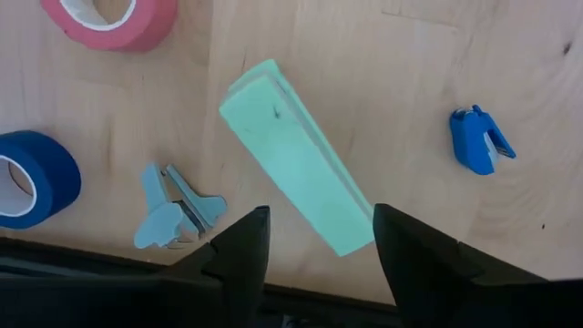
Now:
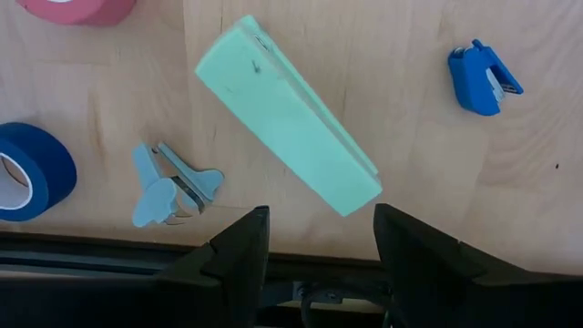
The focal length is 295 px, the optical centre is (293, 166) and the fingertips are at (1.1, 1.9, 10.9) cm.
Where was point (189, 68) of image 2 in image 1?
[207, 100]
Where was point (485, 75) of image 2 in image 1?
[482, 137]
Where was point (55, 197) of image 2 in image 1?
[56, 207]
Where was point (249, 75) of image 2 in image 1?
[268, 118]
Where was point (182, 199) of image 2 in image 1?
[186, 224]
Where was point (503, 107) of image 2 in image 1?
[497, 169]
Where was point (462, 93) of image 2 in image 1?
[460, 151]
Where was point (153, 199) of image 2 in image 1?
[158, 222]
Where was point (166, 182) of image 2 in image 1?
[173, 207]
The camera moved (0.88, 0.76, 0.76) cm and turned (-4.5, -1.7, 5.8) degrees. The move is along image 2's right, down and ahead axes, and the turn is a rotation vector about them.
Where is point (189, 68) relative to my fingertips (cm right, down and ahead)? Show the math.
Same point in image 1: (207, 100)
Lens distortion: small
With the camera's turn undone = (207, 100) rotated by (4.5, 1.7, -5.8) degrees = (207, 85)
Disparity in x = 207 − 189 = 18 px
Pixels from centre = 207 − 293 = -86 px
Depth = (focal length × move right − pixels from centre × move ahead) / disparity = (295 × 0.88 − (-86) × 0.76) / 18 = (259.6 − (-65.36)) / 18 = 324.96 / 18 = 18.1 cm
Right of the camera = (x − centre x) × depth / focal length = (189 − 293) × 18.1 / 295 = -6.4 cm
Down from the camera = (y − centre y) × depth / focal length = (68 − 166) × 18.1 / 295 = -6.0 cm
From the fingertips = (right, down, depth) − fingertips = (-6.4, -6.0, 18.1) − (1.1, 1.9, 10.9) = (-7.5, -7.9, 7.2) cm
Between the fingers? no
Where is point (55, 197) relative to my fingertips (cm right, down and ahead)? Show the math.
Same point in image 1: (56, 207)
Lens distortion: small
With the camera's turn undone = (56, 207) rotated by (4.5, 1.7, -5.8) degrees = (76, 205)
Disparity in x = 76 − 55 = 21 px
Pixels from centre = 76 − 293 = -217 px
Depth = (focal length × move right − pixels from centre × move ahead) / disparity = (295 × 0.88 − (-217) × 0.76) / 21 = (259.6 − (-164.92)) / 21 = 424.52 / 21 = 20.2 cm
Right of the camera ≈ -16.6 cm
Down from the camera ≈ 2.1 cm
From the fingertips = (right, down, depth) − fingertips = (-16.6, 2.1, 20.2) − (1.1, 1.9, 10.9) = (-17.7, 0.2, 9.3) cm
Between the fingers? no
